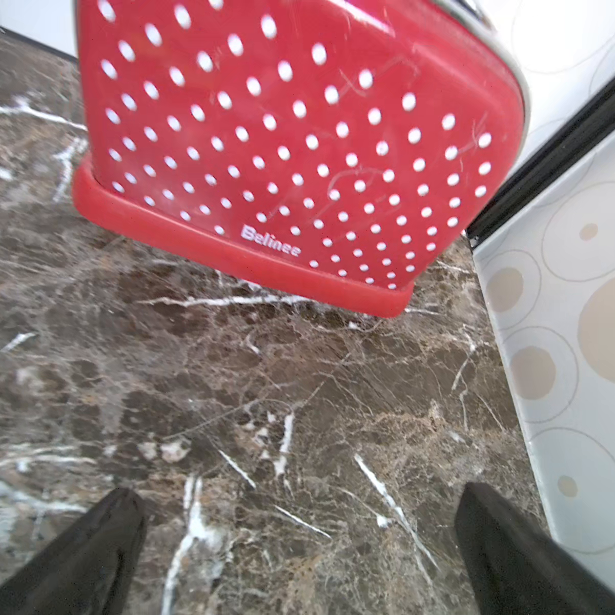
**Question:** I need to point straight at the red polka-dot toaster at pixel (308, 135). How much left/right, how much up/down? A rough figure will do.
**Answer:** right 0 centimetres / up 8 centimetres

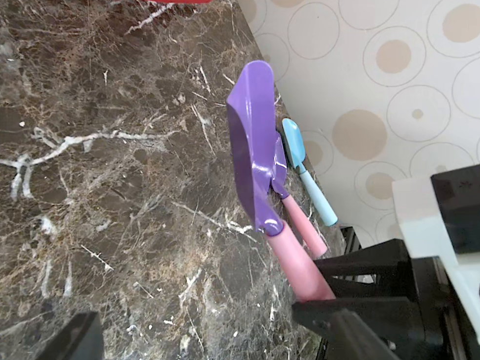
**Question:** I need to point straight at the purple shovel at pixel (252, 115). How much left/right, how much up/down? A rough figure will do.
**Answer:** right 2 centimetres / up 1 centimetre

